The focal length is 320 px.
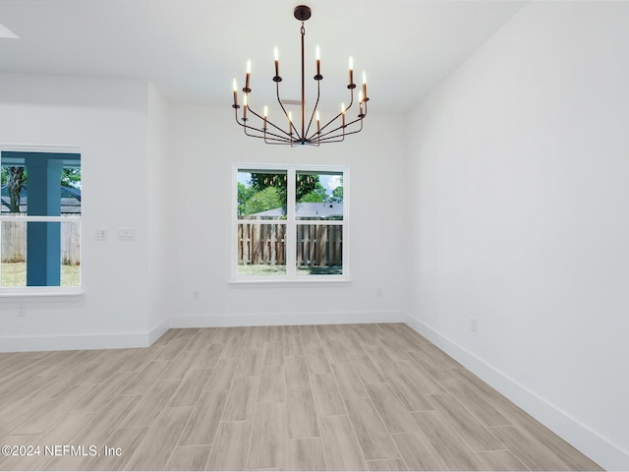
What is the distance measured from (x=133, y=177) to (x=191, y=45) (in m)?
1.50

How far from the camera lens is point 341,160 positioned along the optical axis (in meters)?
4.37

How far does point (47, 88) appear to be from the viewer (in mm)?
3346

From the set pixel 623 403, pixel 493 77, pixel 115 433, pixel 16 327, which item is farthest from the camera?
pixel 16 327

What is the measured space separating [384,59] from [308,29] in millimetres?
834

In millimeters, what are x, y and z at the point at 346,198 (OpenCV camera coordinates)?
(450, -533, 4500)

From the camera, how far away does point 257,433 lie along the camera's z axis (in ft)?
6.33

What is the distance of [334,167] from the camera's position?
4.41 meters

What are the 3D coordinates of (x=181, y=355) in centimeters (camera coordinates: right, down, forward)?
(-133, 119, 320)

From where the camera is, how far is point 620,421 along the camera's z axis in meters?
1.61

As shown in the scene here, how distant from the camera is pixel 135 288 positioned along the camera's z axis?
3447 millimetres

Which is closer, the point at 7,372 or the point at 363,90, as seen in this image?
the point at 363,90

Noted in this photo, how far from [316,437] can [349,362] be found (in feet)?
3.82

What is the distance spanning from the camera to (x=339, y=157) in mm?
4363

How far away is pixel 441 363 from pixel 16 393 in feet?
11.5

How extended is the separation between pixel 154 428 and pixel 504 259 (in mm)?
2697

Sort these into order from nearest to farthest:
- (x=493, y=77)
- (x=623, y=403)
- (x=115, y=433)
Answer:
(x=623, y=403), (x=115, y=433), (x=493, y=77)

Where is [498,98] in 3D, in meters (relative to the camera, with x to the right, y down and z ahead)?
(1.47, -1.10, 2.55)

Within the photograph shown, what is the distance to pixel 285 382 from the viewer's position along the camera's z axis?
261cm

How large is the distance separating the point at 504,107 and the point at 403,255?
2349 mm

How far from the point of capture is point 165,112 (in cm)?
398

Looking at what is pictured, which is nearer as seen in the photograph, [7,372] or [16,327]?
[7,372]
